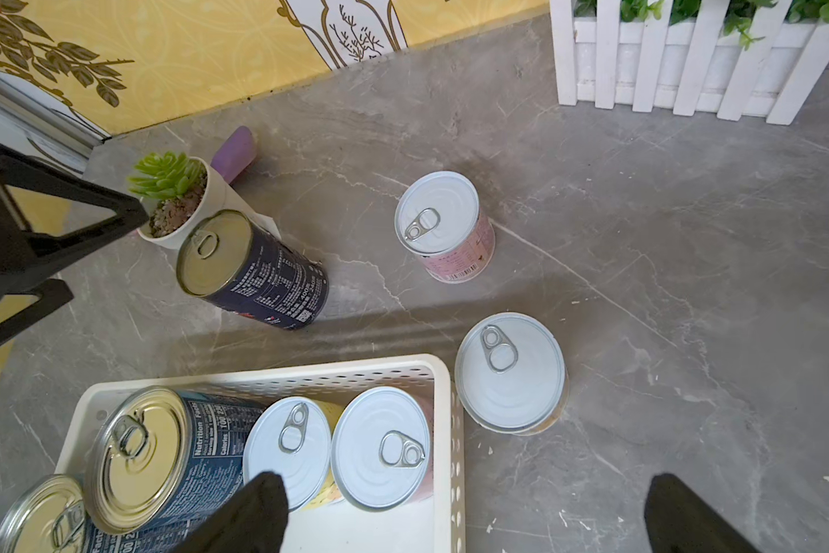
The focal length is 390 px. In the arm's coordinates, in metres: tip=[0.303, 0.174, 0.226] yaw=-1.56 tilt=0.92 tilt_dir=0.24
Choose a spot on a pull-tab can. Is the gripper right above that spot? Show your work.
Pull-tab can: at (384, 430)
Where the gripper would land: (545, 472)
Error right in the image ≈ -0.103 m
Error up in the image ≈ 0.025 m
Image right, in the arm's axes = (cos(yaw), sin(yaw)) = (cos(-1.56), sin(-1.56)) = (0.011, -1.000)
Image up, in the arm's axes = (-sin(yaw), cos(yaw)) = (1.000, 0.011)
Move = error right * image right + error up * image up = -0.103 * (0.011, -1.000) + 0.025 * (1.000, 0.011) = (0.024, 0.103) m
Goal = tip + move = (0.303, 0.174) + (0.024, 0.103) = (0.327, 0.277) m
Distance to move = sqrt(0.024^2 + 0.103^2) = 0.106 m
Lined up (within 0.02 m)? 0.106 >= 0.02, so no
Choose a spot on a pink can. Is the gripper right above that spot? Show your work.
Pink can: at (441, 222)
Where the gripper would land: (545, 472)
Error right in the image ≈ -0.064 m
Error up in the image ≈ 0.177 m
Image right, in the arm's axes = (cos(yaw), sin(yaw)) = (cos(-1.56), sin(-1.56)) = (0.011, -1.000)
Image up, in the arm's axes = (-sin(yaw), cos(yaw)) = (1.000, 0.011)
Move = error right * image right + error up * image up = -0.064 * (0.011, -1.000) + 0.177 * (1.000, 0.011) = (0.176, 0.066) m
Goal = tip + move = (0.303, 0.174) + (0.176, 0.066) = (0.479, 0.240) m
Distance to move = sqrt(0.176^2 + 0.066^2) = 0.188 m
Lined up (within 0.02 m)? 0.188 >= 0.02, so no
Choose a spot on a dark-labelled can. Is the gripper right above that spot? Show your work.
Dark-labelled can: at (238, 269)
Where the gripper would land: (545, 472)
Error right in the image ≈ -0.217 m
Error up in the image ≈ 0.134 m
Image right, in the arm's axes = (cos(yaw), sin(yaw)) = (cos(-1.56), sin(-1.56)) = (0.011, -1.000)
Image up, in the arm's axes = (-sin(yaw), cos(yaw)) = (1.000, 0.011)
Move = error right * image right + error up * image up = -0.217 * (0.011, -1.000) + 0.134 * (1.000, 0.011) = (0.132, 0.218) m
Goal = tip + move = (0.303, 0.174) + (0.132, 0.218) = (0.435, 0.392) m
Distance to move = sqrt(0.132^2 + 0.218^2) = 0.255 m
Lined up (within 0.02 m)? 0.255 >= 0.02, so no
